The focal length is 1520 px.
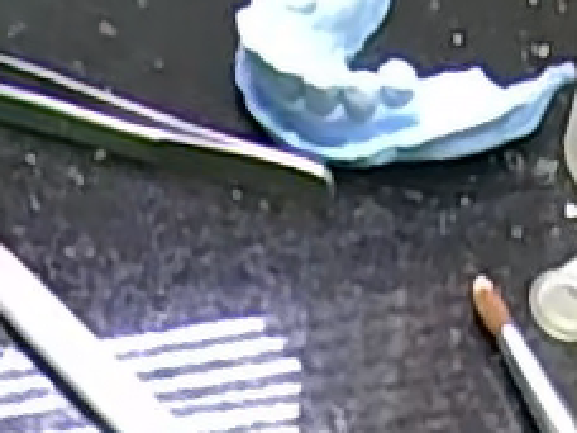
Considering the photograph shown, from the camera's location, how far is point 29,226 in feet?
0.959

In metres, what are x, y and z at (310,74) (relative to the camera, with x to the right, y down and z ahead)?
(0.004, -0.028, 0.300)

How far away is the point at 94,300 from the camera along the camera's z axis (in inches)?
10.97

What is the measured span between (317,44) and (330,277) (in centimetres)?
5.6

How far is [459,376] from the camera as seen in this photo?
269 millimetres

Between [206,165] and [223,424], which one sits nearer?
[223,424]

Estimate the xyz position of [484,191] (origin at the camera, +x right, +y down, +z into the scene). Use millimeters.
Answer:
(40, -5, 307)

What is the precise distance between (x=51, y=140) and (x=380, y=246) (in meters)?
0.071

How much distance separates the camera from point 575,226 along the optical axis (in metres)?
0.299

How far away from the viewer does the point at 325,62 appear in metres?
0.309

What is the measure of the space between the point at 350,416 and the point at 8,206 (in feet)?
0.268

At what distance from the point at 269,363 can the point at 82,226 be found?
0.164 feet

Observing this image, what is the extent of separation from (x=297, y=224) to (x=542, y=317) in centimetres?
5.2

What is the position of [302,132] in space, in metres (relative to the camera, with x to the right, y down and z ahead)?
(0.003, -0.017, 0.308)

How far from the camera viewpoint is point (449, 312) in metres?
0.281

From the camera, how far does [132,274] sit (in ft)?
0.932

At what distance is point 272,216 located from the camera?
0.977 ft

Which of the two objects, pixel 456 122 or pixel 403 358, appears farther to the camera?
pixel 456 122

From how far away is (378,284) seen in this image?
11.26 inches

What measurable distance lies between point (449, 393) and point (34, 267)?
0.263 feet

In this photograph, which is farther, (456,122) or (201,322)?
(456,122)
